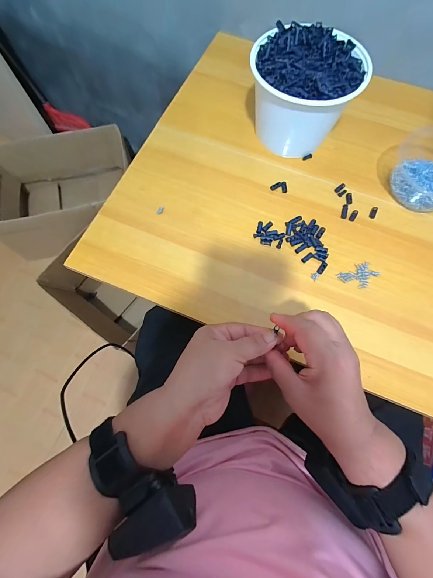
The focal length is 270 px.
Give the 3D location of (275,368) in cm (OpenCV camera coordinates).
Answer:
(5.8, 7.7, 26.6)

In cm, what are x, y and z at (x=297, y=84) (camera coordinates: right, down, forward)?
(11.0, -27.6, 36.7)

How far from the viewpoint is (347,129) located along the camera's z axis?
490mm

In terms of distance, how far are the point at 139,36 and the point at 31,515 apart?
0.896 meters

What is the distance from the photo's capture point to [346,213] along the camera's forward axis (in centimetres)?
43.1

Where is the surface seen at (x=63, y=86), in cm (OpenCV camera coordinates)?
(-50.0, -66.3, 89.0)

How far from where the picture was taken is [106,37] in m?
0.690

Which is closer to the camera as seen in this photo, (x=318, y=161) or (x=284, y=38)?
(x=284, y=38)

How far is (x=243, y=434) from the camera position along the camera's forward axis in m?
0.343

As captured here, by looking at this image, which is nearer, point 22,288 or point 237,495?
point 237,495

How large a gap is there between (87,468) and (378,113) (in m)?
0.674

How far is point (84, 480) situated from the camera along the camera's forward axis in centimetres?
21.1

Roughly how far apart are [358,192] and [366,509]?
1.371 feet

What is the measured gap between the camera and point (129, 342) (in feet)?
2.009

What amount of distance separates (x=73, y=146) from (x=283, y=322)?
1009 mm

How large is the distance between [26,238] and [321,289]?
3.155 ft

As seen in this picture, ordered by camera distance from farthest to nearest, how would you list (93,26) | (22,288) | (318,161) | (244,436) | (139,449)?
(22,288)
(93,26)
(318,161)
(244,436)
(139,449)

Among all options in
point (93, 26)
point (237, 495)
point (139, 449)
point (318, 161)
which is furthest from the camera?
point (93, 26)

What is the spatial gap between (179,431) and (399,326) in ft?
1.043

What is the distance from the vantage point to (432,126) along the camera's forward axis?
1.611 feet

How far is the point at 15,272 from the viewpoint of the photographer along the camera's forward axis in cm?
96.8

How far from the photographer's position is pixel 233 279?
15.68 inches

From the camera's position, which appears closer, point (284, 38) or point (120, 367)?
point (284, 38)
